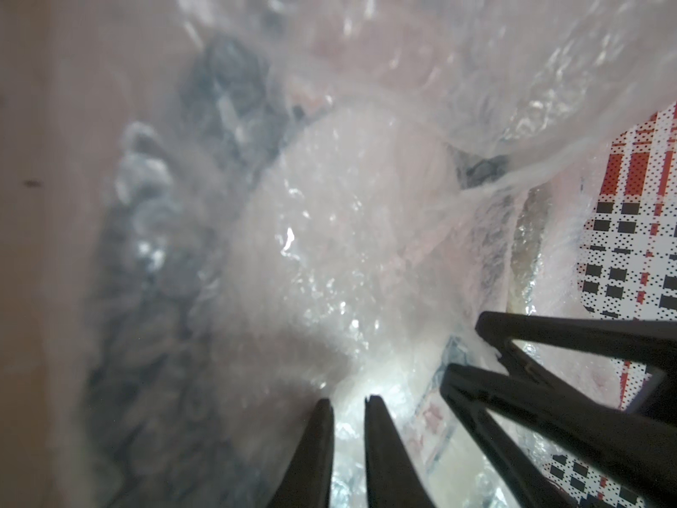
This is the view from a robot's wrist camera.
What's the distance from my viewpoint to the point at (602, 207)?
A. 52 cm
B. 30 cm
A

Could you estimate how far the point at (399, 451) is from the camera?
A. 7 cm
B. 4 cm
A

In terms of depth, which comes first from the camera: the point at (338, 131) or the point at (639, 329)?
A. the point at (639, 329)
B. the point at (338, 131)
B

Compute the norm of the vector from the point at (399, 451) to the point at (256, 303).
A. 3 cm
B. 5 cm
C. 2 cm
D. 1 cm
B

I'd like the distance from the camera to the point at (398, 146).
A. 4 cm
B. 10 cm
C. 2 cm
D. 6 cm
B

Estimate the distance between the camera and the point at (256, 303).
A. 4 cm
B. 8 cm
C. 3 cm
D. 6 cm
B

